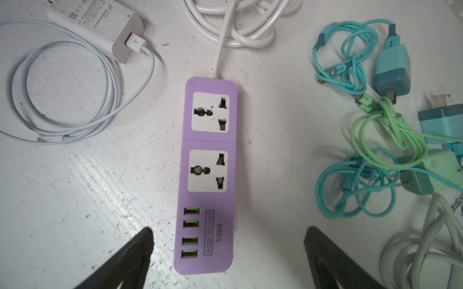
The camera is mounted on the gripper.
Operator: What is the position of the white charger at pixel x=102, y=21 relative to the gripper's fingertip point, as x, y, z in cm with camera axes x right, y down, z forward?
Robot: [-11.7, -15.4, 5.4]
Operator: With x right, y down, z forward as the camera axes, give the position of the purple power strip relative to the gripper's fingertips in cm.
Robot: [-2.2, 3.5, 4.0]
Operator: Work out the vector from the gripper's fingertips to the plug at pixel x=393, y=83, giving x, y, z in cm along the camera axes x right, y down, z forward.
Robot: [19.4, -11.5, 9.8]
